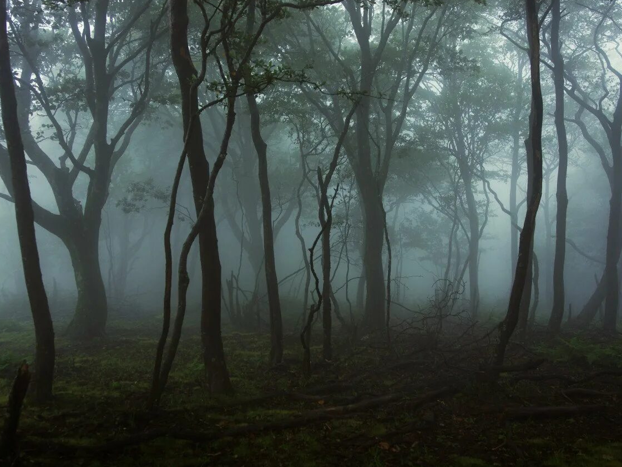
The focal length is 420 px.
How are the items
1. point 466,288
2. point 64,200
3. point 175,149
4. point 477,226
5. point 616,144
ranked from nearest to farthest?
point 64,200
point 616,144
point 477,226
point 175,149
point 466,288

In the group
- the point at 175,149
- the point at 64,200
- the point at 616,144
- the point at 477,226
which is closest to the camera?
the point at 64,200

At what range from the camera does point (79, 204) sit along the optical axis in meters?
14.2

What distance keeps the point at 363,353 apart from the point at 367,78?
922cm

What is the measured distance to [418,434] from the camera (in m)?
6.12

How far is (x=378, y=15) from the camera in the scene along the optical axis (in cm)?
2077

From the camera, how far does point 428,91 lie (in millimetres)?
24807

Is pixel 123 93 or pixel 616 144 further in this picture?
pixel 123 93

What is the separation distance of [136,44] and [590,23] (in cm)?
2170

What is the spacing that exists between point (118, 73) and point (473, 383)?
15.8m

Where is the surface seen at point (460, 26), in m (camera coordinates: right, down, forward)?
(5.97, -8.25, 17.11)

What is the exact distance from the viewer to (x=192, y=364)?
9.37 meters

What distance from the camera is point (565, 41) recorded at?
68.6 ft

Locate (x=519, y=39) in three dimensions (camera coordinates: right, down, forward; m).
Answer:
(11.31, -10.52, 23.37)

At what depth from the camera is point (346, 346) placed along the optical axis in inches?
441

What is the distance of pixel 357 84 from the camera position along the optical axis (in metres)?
15.6

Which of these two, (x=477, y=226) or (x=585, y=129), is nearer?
(x=585, y=129)

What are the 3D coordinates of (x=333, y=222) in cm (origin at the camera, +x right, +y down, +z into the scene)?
(79, -38, 1530)

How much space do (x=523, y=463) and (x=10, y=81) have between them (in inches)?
396

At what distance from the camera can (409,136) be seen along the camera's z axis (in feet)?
64.6

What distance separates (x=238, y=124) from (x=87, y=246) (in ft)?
44.9

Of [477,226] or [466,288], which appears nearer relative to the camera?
[477,226]

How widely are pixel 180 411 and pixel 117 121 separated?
31541mm
